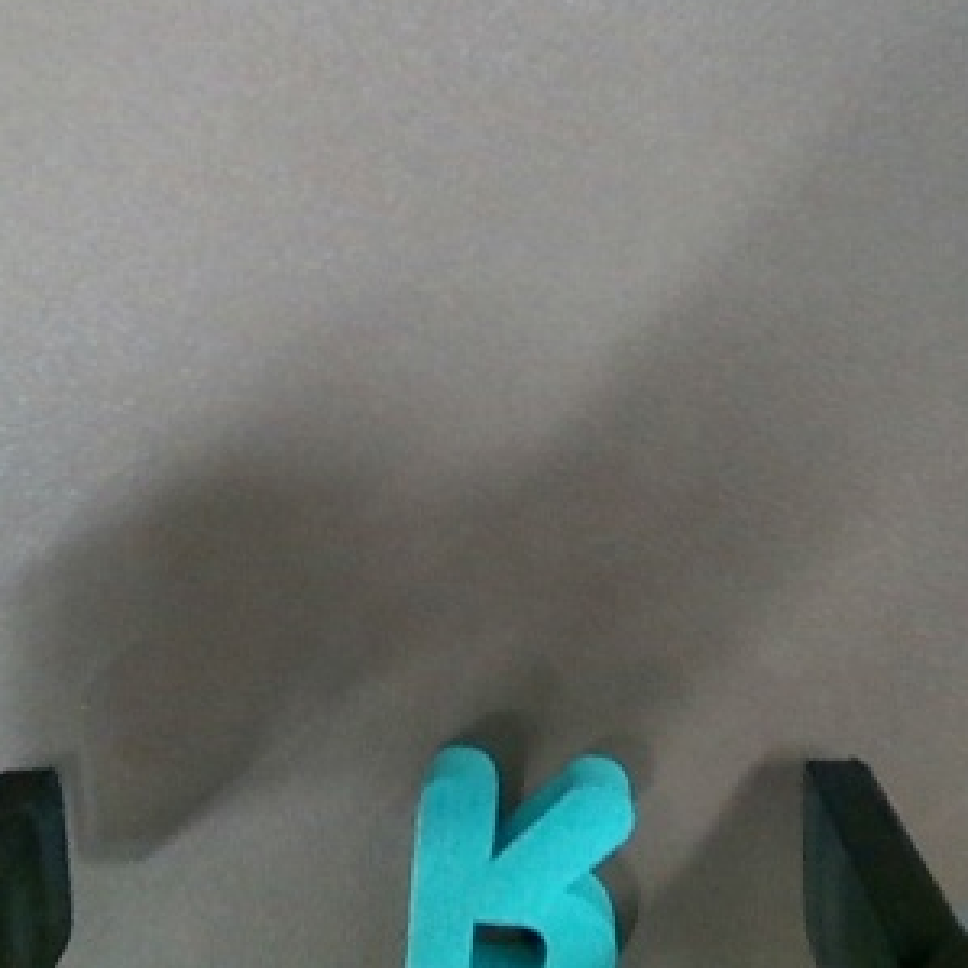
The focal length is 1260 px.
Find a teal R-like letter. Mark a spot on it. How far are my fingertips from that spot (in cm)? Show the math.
Where the fingertips would meet: pixel (436, 781), depth ≈ 16.4 cm
Teal R-like letter: pixel (516, 943), depth ≈ 15.4 cm
Forward = object depth - fingertip depth = 15.4 - 16.4 = -1.0 cm
Right of the fingertips ≈ 1.1 cm
Down from the fingertips ≈ 1.7 cm
Total distance = √(forward² + right² + down²) = √((-1.0)² + 1.1² + 1.7²) = 2.3 cm
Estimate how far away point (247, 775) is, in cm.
15.4
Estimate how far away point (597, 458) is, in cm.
14.8
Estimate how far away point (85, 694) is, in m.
0.152
